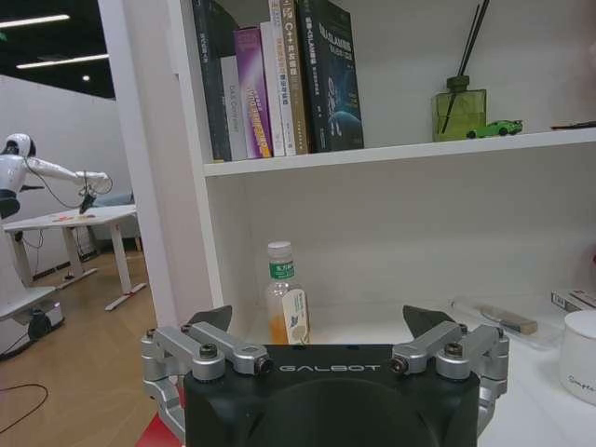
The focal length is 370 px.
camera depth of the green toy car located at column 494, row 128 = 54.1cm
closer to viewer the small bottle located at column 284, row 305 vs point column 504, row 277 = the small bottle located at column 284, row 305
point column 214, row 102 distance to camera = 59.8cm
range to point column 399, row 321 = 73.9cm
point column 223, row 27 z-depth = 61.3cm
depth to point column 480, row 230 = 77.4cm
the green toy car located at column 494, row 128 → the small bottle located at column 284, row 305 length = 42.3cm
